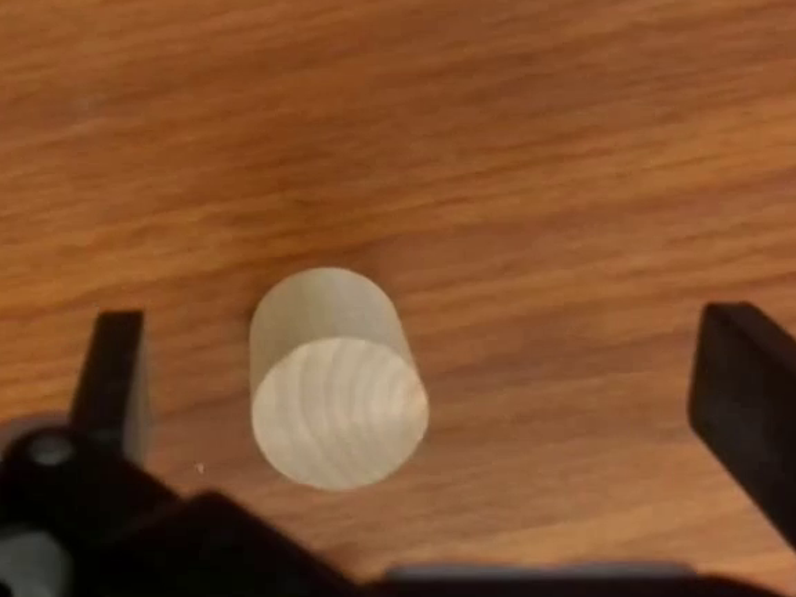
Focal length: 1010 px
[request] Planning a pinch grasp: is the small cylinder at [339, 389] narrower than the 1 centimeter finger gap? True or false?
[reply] False.
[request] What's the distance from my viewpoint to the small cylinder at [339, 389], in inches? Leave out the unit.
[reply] 6.2
